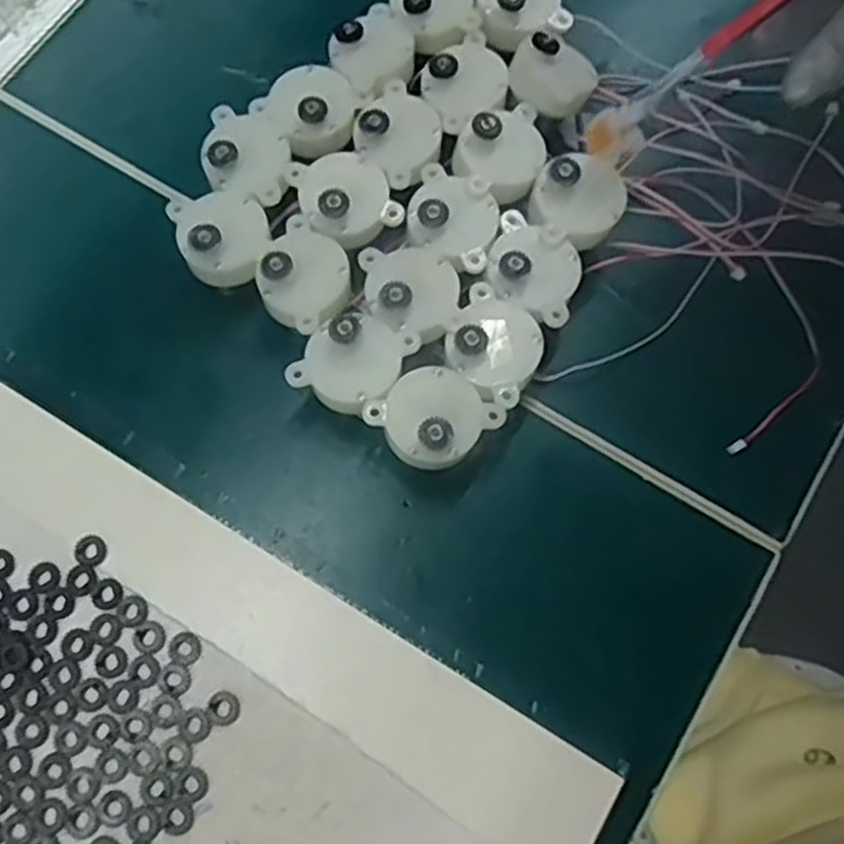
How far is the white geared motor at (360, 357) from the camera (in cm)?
27.8
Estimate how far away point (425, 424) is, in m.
0.26
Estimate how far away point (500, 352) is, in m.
0.26
